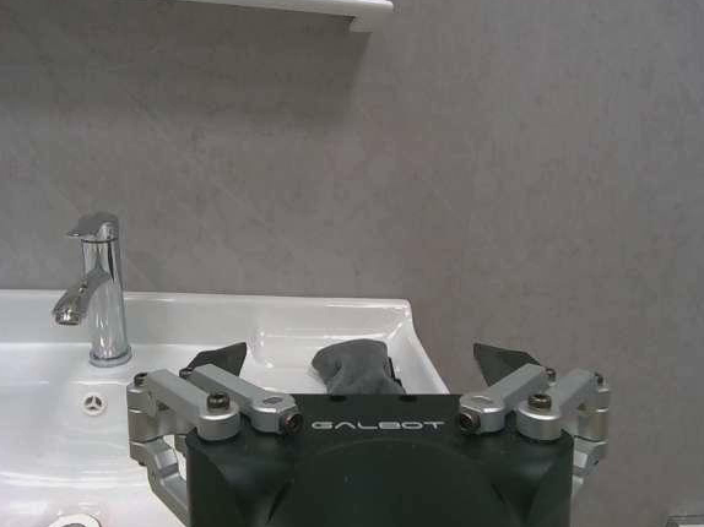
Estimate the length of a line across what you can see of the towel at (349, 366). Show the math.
Physical size ≈ 9.8 cm
Opposite edges: (313, 367), (393, 366)
Size in pixels = √((393 − 313)² + (367 − 366)²) = 80 px
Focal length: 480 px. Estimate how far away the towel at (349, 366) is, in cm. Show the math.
Depth = focal length × physical size ÷ size in pixels = 480 × 9.8 ÷ 80 = 58.8 cm
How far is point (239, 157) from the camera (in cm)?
63.7
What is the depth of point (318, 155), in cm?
64.8
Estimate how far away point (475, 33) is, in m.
0.630
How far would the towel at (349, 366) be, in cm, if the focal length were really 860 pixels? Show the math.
Depth = focal length × physical size ÷ size in pixels = 860 × 9.8 ÷ 80 = 105.3 cm
